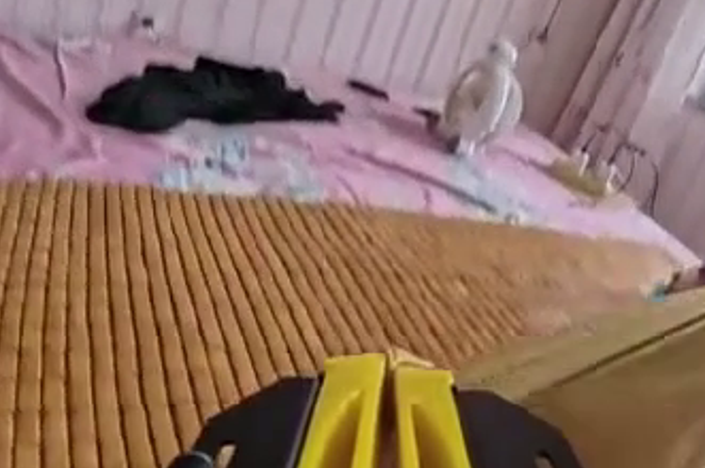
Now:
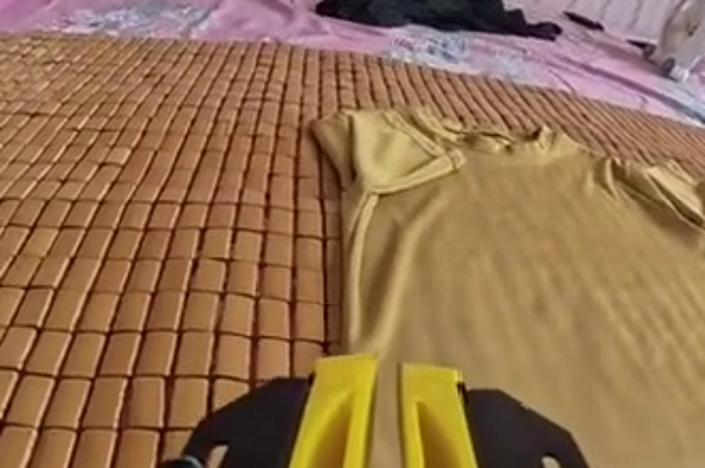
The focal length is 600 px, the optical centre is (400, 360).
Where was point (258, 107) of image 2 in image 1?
[22, 297]
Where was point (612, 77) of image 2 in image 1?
[396, 169]
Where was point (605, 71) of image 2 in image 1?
[390, 160]
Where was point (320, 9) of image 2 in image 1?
[91, 115]
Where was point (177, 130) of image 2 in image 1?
out of view
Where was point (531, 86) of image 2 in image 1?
[313, 203]
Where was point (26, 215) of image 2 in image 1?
out of view
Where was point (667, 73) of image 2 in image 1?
[452, 150]
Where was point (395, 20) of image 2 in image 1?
[170, 120]
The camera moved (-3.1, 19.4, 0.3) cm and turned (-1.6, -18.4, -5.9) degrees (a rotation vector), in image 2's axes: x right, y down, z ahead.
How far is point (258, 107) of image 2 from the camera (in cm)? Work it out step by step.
Same point in image 1: (22, 297)
Lens distortion: too large to triangulate
Estimated depth ≈ 70.0 cm
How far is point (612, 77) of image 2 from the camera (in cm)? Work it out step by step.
Same point in image 1: (396, 169)
Lens distortion: too large to triangulate
Estimated depth ≈ 122.7 cm
